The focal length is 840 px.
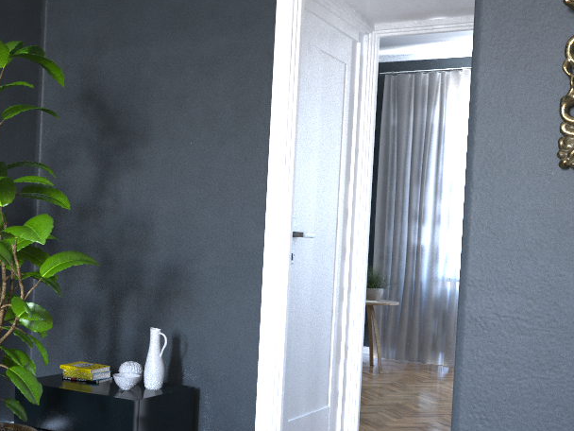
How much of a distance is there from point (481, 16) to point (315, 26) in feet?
6.23

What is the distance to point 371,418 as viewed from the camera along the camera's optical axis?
5210 millimetres

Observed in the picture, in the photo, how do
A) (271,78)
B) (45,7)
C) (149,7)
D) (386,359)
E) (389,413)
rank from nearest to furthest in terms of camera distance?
(271,78), (149,7), (45,7), (389,413), (386,359)

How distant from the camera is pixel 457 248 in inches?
312

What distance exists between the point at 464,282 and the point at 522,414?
35 cm

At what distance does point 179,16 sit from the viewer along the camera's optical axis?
156 inches

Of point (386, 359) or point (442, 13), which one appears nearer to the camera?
point (442, 13)

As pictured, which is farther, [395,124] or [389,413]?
[395,124]

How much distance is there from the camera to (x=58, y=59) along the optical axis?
14.0 ft

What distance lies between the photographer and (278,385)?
11.8 ft

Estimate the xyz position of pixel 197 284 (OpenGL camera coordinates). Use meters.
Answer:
(-0.41, -0.32, -3.83)

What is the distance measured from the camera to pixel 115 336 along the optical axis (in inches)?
158

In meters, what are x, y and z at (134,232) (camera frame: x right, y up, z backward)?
(-0.74, -0.08, -4.00)

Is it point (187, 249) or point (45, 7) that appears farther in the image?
point (45, 7)

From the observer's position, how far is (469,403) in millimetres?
2126

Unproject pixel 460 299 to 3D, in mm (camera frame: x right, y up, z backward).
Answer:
(439, -213, -2152)

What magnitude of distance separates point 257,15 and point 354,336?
1.74 meters

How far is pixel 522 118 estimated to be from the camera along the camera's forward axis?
212cm

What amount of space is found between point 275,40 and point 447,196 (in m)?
4.63

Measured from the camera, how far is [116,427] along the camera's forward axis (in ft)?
11.0

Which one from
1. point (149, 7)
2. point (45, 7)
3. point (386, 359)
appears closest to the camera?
point (149, 7)

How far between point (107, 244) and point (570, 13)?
102 inches

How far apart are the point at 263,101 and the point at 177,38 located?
57 centimetres
